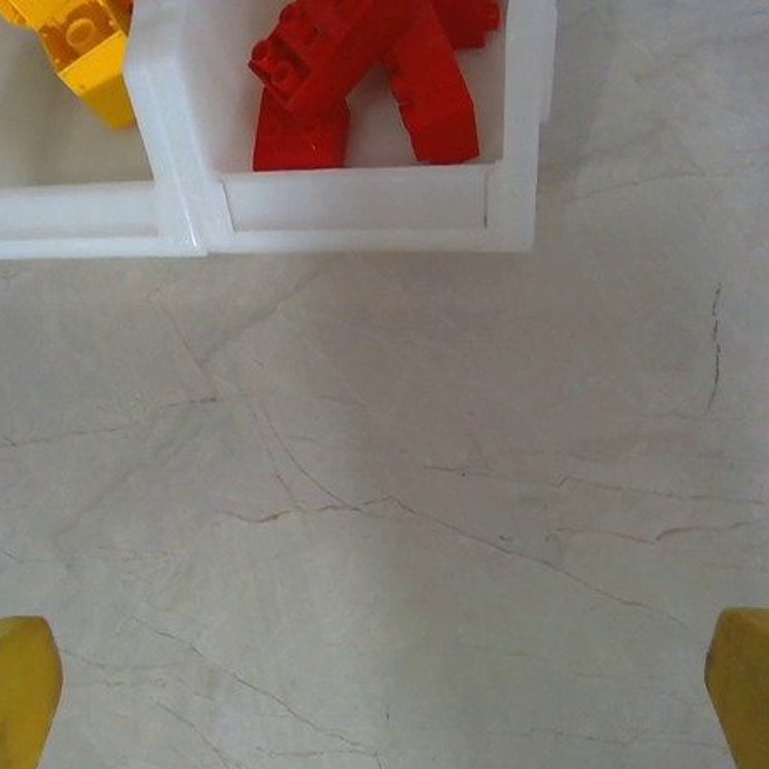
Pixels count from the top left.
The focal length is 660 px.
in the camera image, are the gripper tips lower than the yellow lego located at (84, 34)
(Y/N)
Y
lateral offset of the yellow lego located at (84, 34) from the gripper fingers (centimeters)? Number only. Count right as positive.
-12.2
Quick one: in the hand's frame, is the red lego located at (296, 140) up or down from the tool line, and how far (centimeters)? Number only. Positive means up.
5.2
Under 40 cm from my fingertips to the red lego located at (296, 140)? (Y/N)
Y
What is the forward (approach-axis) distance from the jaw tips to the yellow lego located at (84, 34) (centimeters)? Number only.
24.1
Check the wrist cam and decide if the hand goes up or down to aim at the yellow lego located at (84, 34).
up
